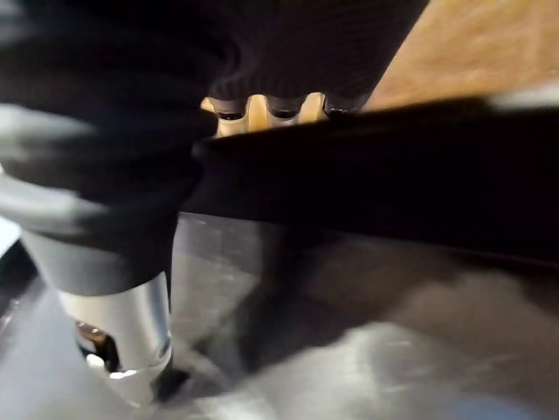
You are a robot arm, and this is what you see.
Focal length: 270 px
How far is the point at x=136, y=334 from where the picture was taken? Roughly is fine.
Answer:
roughly 7 centimeters
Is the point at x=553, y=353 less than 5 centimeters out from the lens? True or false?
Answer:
false
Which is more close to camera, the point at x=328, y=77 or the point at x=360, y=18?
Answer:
the point at x=360, y=18
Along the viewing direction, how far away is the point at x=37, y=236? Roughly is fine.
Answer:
roughly 5 centimeters
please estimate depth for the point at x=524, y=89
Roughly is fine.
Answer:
roughly 7 centimeters
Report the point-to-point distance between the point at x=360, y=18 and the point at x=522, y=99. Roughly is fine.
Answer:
roughly 5 centimeters
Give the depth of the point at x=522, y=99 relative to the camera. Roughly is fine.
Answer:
roughly 7 centimeters
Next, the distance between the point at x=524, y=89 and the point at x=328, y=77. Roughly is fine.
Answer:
roughly 5 centimeters
